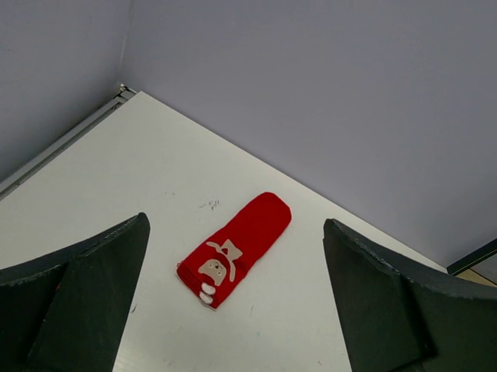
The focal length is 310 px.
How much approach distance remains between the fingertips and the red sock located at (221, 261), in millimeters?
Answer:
129 mm
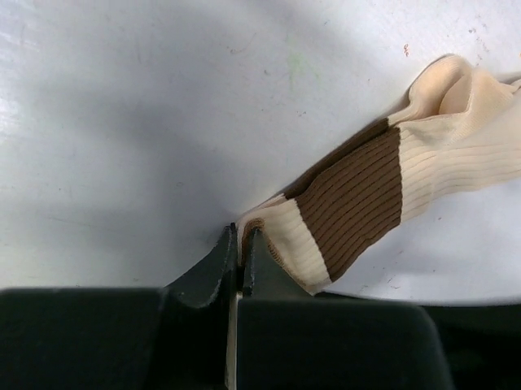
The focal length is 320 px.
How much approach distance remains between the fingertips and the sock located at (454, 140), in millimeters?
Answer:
59 mm
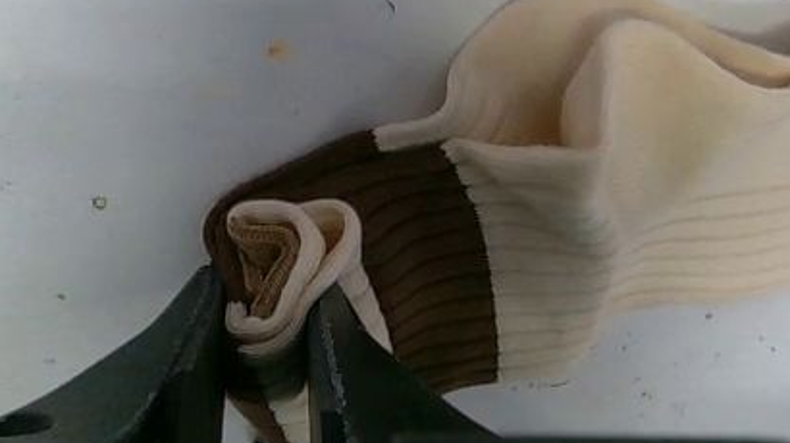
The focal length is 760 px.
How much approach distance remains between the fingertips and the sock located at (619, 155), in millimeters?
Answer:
26 mm
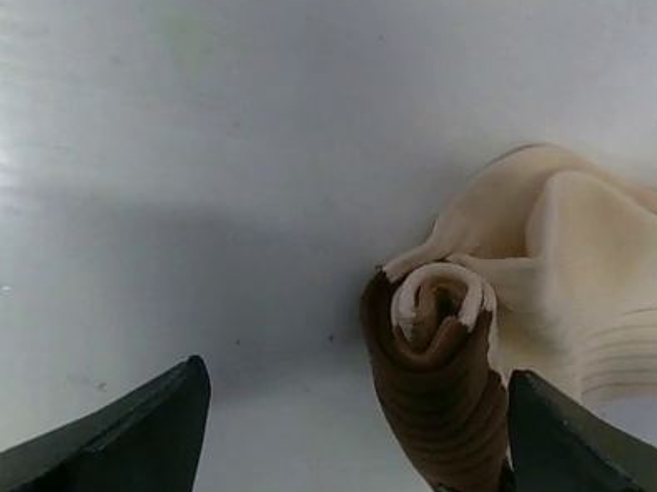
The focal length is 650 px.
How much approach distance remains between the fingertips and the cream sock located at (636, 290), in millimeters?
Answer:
54 mm
